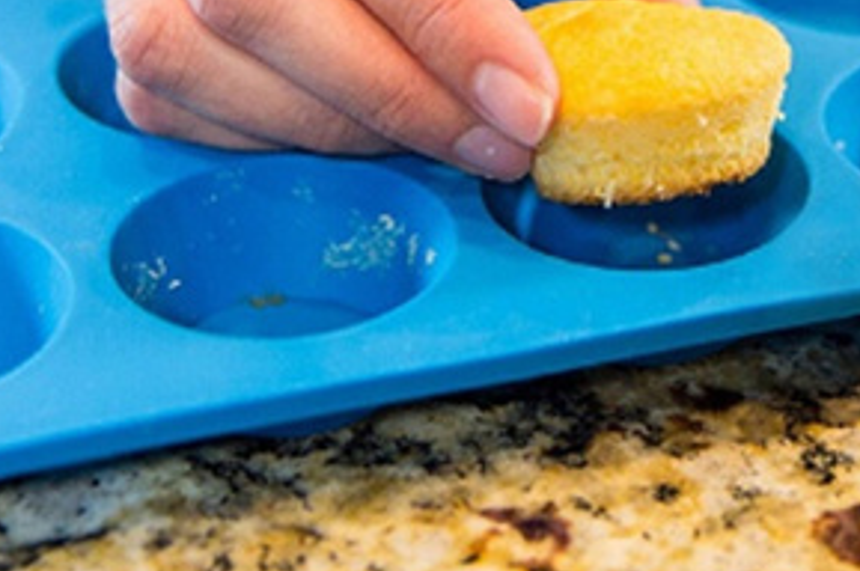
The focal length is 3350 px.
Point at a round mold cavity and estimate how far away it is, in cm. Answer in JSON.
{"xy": [281, 248], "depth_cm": 52.1}
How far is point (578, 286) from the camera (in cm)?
49.1
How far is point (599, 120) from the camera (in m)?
0.509
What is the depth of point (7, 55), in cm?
53.7
